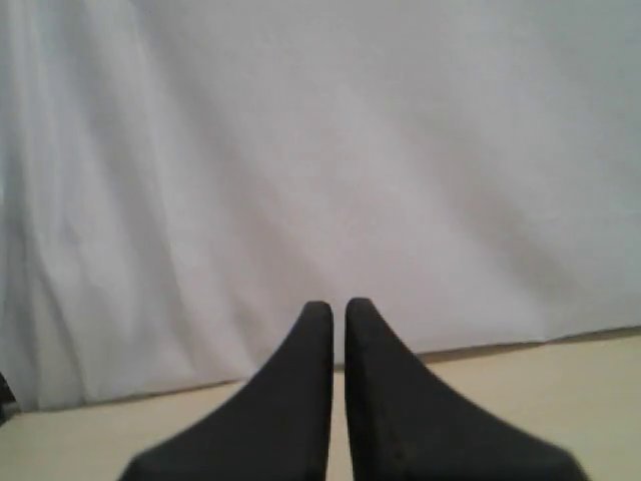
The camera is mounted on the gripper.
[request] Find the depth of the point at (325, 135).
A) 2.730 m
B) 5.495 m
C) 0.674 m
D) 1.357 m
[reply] C) 0.674 m
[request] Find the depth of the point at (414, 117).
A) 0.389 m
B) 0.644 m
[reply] B) 0.644 m
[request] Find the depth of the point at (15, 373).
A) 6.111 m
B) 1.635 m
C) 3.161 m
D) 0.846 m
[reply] D) 0.846 m
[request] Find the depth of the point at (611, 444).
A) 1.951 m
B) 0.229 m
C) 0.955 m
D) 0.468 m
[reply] D) 0.468 m
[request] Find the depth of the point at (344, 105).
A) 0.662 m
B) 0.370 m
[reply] A) 0.662 m
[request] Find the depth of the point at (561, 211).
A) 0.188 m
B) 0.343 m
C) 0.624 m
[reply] C) 0.624 m
